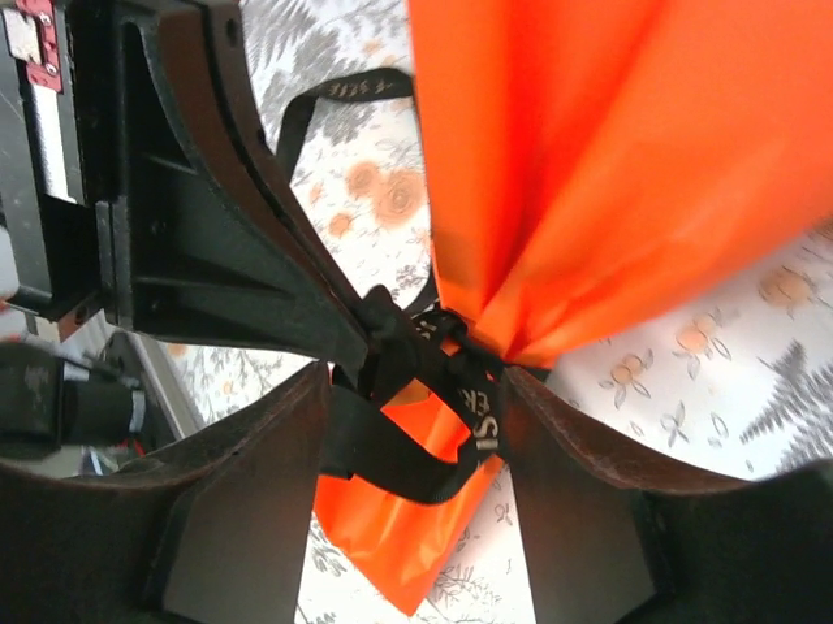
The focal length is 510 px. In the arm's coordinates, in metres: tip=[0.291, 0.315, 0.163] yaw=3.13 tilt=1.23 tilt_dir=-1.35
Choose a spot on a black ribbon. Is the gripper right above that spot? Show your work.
Black ribbon: at (456, 390)
Spot straight below the gripper: (573, 415)
Gap right in the picture ≈ -0.030 m
Gap up in the picture ≈ 0.007 m
Picture right, in the arm's axes = (cos(yaw), sin(yaw)) = (cos(3.13), sin(3.13)) = (-1.000, 0.012)
Picture up, in the arm's axes = (-sin(yaw), cos(yaw)) = (-0.012, -1.000)
Move = gap right × picture right + gap up × picture up = -0.030 × (-1.000, 0.012) + 0.007 × (-0.012, -1.000) = (0.030, -0.007) m
New position = tip + move = (0.291, 0.315) + (0.030, -0.007) = (0.321, 0.308) m
Distance to move = √(0.030² + (-0.007)²) = 0.031 m
Lined up (within 0.02 m)? 0.031 ≥ 0.02, so no
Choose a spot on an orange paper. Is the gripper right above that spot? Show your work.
Orange paper: at (611, 156)
Spot straight below the gripper: (573, 415)
Gap right in the picture ≈ 0.050 m
Gap up in the picture ≈ 0.092 m
Picture right, in the arm's axes = (cos(yaw), sin(yaw)) = (cos(3.13), sin(3.13)) = (-1.000, 0.012)
Picture up, in the arm's axes = (-sin(yaw), cos(yaw)) = (-0.012, -1.000)
Move = gap right × picture right + gap up × picture up = 0.050 × (-1.000, 0.012) + 0.092 × (-0.012, -1.000) = (-0.051, -0.091) m
New position = tip + move = (0.291, 0.315) + (-0.051, -0.091) = (0.240, 0.224) m
Distance to move = √((-0.051)² + (-0.091)²) = 0.104 m
Lined up (within 0.02 m)? 0.104 ≥ 0.02, so no
